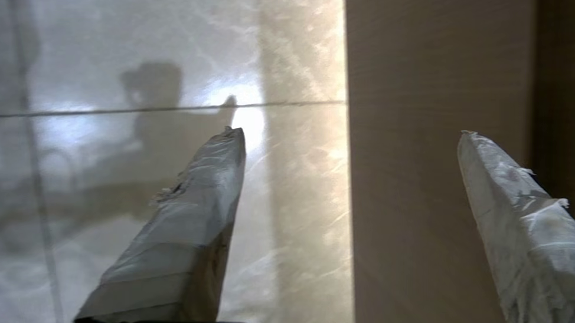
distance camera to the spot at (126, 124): 604 millimeters.
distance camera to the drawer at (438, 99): 270 millimeters.
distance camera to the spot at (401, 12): 312 millimeters.
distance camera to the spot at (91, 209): 610 millimeters.
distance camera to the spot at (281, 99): 648 millimeters.
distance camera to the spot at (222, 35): 616 millimeters.
